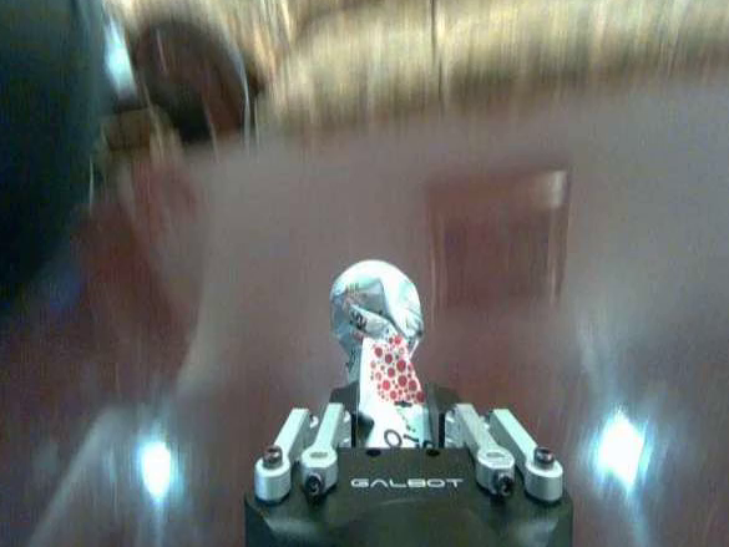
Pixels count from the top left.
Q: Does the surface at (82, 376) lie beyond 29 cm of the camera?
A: Yes.
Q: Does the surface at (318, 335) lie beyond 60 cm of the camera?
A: No.
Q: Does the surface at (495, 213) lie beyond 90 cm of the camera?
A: No.
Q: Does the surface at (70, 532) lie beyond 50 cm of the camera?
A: No.
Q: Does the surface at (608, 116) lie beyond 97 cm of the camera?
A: No.
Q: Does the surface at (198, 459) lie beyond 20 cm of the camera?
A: Yes.
